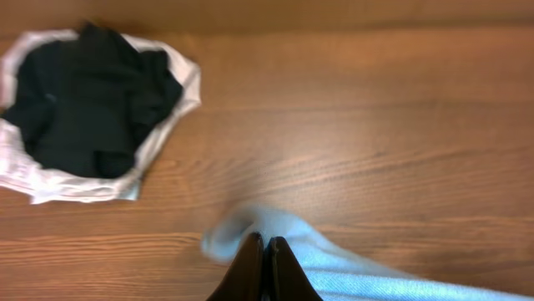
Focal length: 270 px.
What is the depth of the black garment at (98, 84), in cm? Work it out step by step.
Physical span ~ 19.8 cm
Edges: (64, 170), (119, 34)
Span in the image = sqrt((119 - 64)**2 + (170 - 34)**2) = 147 px
Depth = focal length * physical span / span in the image = 270 * 19.8 / 147 = 36.4 cm
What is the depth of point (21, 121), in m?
0.365
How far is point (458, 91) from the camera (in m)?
0.515
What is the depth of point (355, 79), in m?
0.515
